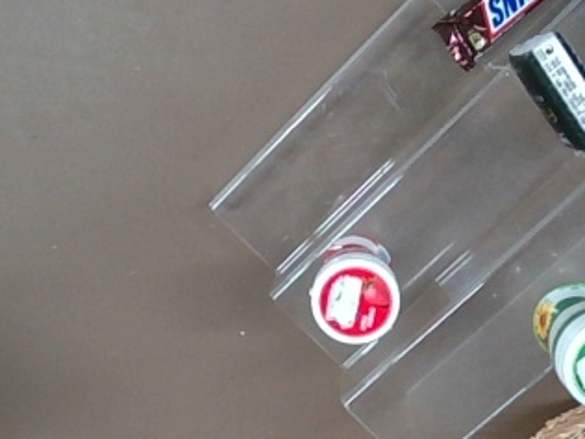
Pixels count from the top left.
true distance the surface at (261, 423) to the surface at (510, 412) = 0.215 m.
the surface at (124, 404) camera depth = 0.634 m.
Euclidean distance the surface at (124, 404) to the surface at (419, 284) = 0.272 m.
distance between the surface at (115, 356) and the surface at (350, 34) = 0.324 m.
